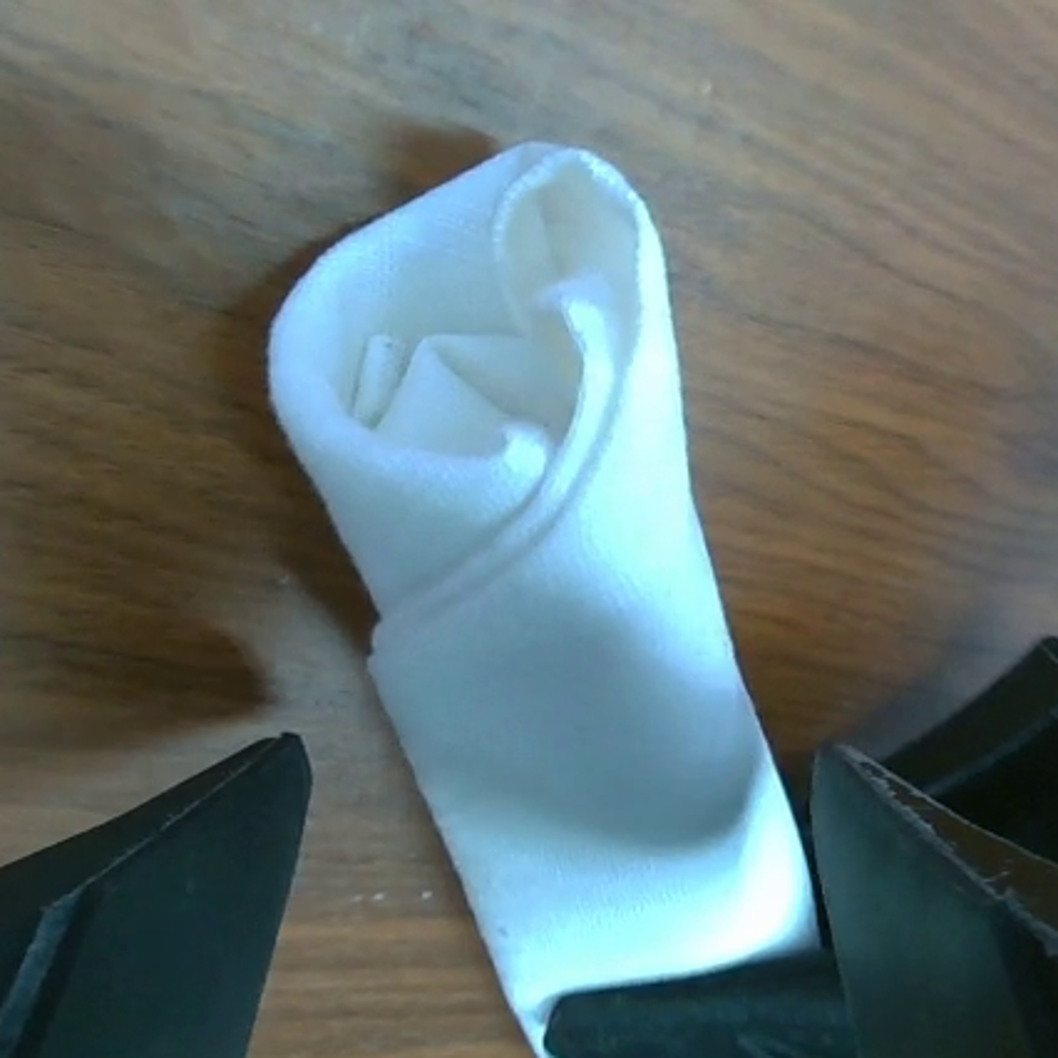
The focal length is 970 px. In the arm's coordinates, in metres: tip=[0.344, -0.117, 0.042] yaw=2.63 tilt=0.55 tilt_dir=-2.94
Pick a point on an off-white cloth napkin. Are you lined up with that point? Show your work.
Off-white cloth napkin: at (475, 353)
Where the gripper would land: (556, 763)
Offset right in the image ≈ -0.007 m
Offset up in the image ≈ 0.061 m
Image right, in the arm's axes = (cos(yaw), sin(yaw)) = (cos(2.63), sin(2.63)) = (-0.872, 0.490)
Image up, in the arm's axes = (-sin(yaw), cos(yaw)) = (-0.490, -0.872)
Move = offset right × image right + offset up × image up = -0.007 × (-0.872, 0.490) + 0.061 × (-0.490, -0.872) = (-0.024, -0.057) m
Goal = tip + move = (0.344, -0.117) + (-0.024, -0.057) = (0.320, -0.174) m
Distance to move = √((-0.024)² + (-0.057)²) = 0.062 m
Lined up (within 0.02 m)? 0.062 ≥ 0.02, so no
